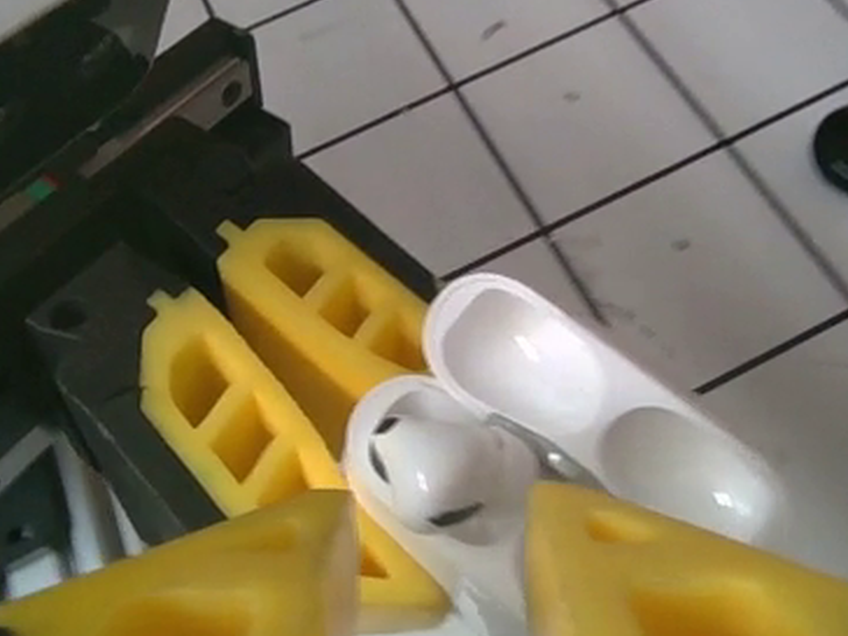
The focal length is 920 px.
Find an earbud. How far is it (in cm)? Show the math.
Location: (455, 476)
Edges: (448, 530), (457, 423)
Size in the image = sqrt((457 - 448)^2 + (530 - 423)^2) = 107 px
Physical size ≈ 1.4 cm
Depth = focal length * physical size / size in the image = 920 * 1.4 / 107 = 12.0 cm
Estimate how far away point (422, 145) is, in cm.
47.2
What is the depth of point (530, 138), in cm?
46.6
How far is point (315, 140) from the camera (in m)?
0.484
